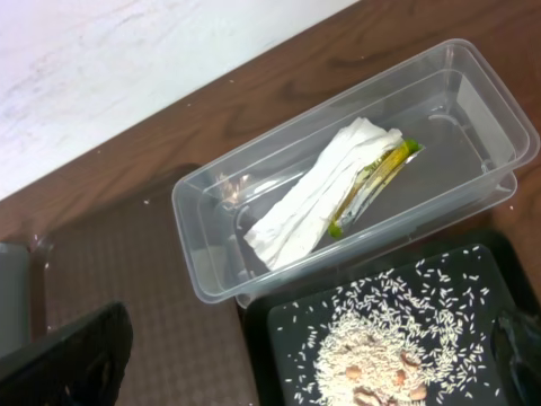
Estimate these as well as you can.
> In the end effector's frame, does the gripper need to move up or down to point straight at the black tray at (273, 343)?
down
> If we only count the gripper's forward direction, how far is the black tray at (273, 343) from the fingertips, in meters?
0.228
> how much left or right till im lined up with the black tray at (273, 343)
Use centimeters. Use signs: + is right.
-3.8
